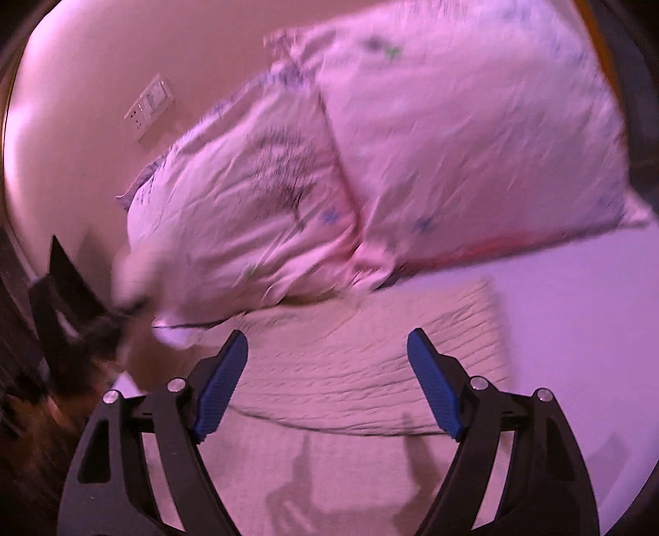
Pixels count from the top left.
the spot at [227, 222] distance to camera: 33 cm
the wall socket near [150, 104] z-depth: 37 cm
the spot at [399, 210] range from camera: 27 cm
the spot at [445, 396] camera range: 7 cm
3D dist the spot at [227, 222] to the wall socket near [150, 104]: 41 cm
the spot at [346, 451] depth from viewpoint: 18 cm
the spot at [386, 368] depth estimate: 23 cm
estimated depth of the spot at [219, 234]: 34 cm
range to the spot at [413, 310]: 27 cm
